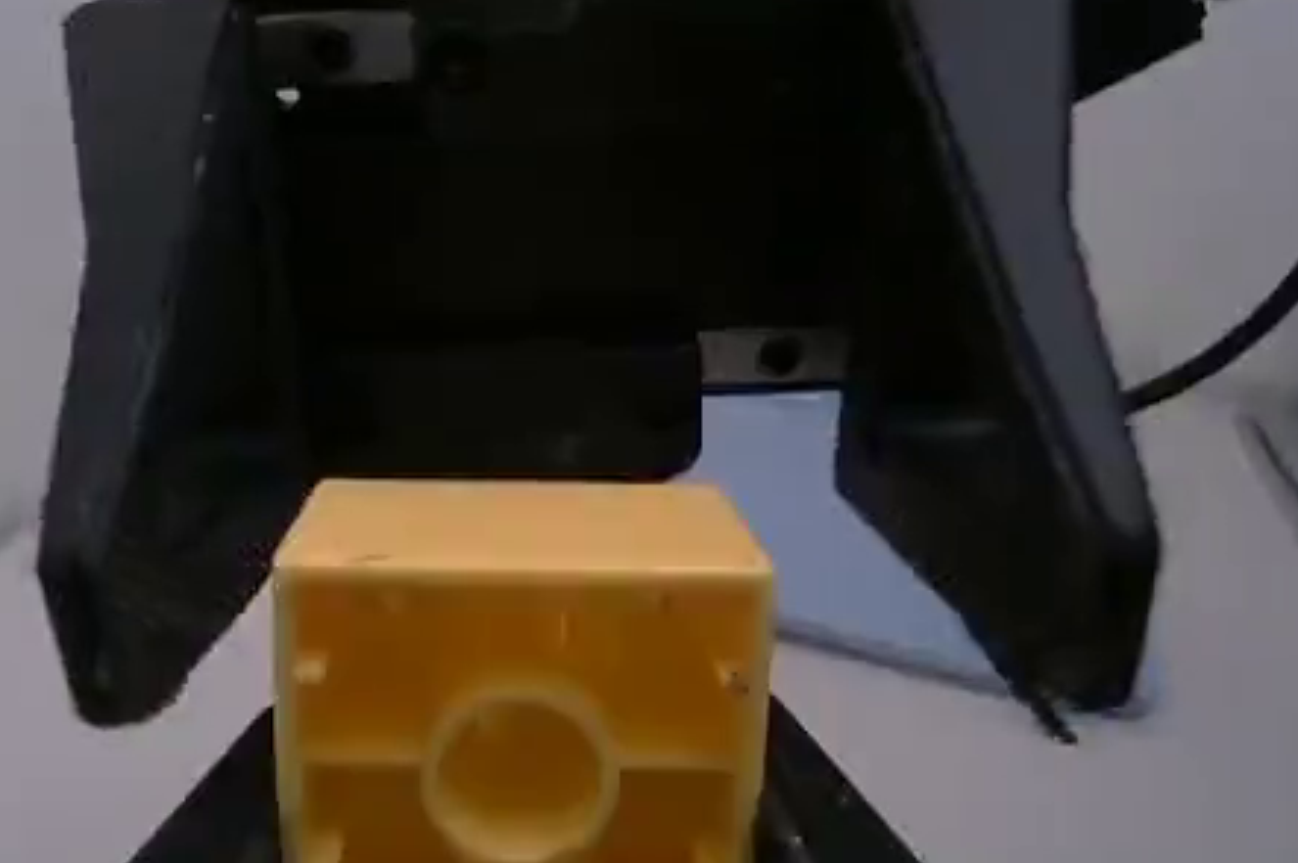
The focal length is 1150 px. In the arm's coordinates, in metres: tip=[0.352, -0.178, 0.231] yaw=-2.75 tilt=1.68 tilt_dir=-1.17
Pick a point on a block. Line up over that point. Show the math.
Block: at (524, 758)
Spot straight below the gripper: (521, 758)
Error right in the image ≈ -0.001 m
Error up in the image ≈ -0.015 m
Image right, in the arm's axes = (cos(yaw), sin(yaw)) = (cos(-2.75), sin(-2.75)) = (-0.924, -0.382)
Image up, in the arm's axes = (-sin(yaw), cos(yaw)) = (0.382, -0.924)
Move = error right × image right + error up × image up = -0.001 × (-0.924, -0.382) + (-0.015) × (0.382, -0.924) = (-0.005, 0.014) m
New position = tip + move = (0.352, -0.178) + (-0.005, 0.014) = (0.347, -0.164) m
Length of the move = √((-0.005)² + 0.014²) = 0.015 m
Already lined up (within 0.02 m)? 0.015 < 0.02, so yes
